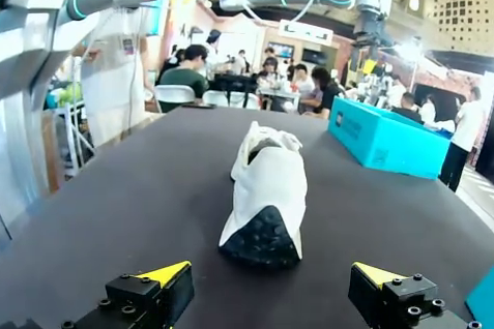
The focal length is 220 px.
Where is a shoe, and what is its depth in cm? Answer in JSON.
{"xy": [263, 192], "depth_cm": 19.6}
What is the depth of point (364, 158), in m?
0.534
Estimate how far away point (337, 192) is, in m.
0.391
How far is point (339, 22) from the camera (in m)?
4.645
